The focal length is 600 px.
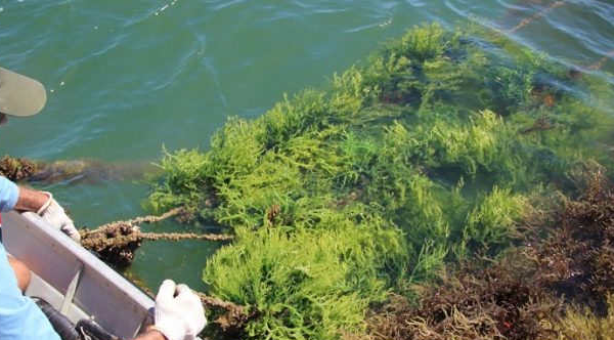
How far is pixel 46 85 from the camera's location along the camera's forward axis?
752 centimetres

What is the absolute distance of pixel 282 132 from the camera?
20.7 ft

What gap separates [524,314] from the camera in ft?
13.0

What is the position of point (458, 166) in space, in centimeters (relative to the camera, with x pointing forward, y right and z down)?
(618, 157, -4)

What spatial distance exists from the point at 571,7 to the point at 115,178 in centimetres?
768

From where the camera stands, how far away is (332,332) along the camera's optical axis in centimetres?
432

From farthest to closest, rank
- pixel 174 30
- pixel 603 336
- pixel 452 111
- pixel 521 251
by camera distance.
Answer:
pixel 174 30
pixel 452 111
pixel 521 251
pixel 603 336

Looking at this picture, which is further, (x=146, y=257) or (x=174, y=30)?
(x=174, y=30)

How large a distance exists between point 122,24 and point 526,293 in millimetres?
6586

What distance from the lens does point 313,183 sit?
19.4 ft

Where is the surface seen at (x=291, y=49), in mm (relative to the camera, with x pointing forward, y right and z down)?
(8269, -217, -1651)

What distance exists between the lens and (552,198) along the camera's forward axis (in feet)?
18.4

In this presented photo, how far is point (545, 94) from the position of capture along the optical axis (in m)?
7.35

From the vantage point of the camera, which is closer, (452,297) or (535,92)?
(452,297)

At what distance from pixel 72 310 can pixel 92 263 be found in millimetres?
429

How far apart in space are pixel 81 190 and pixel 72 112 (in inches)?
57.4

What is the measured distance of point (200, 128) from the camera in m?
7.02

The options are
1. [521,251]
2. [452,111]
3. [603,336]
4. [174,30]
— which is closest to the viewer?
[603,336]

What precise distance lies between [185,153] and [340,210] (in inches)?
74.2

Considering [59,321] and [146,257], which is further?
[146,257]

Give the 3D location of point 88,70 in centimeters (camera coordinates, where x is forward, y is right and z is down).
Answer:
(774, -279, -128)

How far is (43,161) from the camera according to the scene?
256 inches

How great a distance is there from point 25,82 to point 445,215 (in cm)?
373
